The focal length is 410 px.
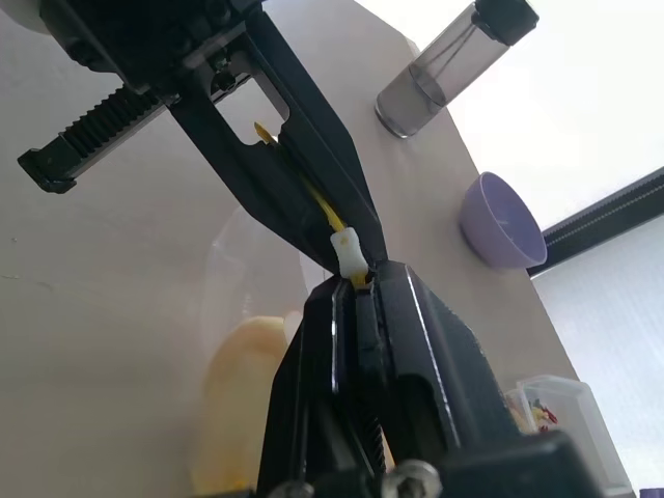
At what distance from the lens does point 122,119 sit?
0.405 feet

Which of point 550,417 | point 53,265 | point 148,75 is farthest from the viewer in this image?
point 550,417

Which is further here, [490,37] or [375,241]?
[490,37]

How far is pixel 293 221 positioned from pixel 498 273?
47.2 cm

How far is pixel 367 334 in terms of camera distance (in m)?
0.070

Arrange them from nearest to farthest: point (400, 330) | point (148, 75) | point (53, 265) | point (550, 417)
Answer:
point (400, 330) → point (148, 75) → point (53, 265) → point (550, 417)

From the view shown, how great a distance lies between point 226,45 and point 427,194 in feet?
1.356

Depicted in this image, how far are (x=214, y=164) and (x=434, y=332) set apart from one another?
0.076 m

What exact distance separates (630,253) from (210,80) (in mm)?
834

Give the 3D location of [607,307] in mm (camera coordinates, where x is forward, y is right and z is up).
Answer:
(719, 499, -106)

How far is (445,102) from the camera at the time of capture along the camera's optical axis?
491mm

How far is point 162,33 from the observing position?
9.4 cm

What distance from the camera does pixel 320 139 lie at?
0.109 meters

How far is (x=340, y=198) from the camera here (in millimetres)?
110

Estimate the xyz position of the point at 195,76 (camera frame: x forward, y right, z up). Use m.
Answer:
(0.105, -0.035, 0.045)

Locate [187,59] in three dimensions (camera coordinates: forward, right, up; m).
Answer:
(0.100, -0.035, 0.047)

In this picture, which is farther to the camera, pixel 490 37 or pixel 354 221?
pixel 490 37

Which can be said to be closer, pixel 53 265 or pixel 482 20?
pixel 53 265

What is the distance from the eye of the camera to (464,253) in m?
0.476

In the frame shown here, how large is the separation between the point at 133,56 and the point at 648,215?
869 mm

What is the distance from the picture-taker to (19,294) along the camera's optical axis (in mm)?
167

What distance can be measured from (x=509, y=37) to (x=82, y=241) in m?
0.451

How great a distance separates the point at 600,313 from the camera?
72.4 centimetres
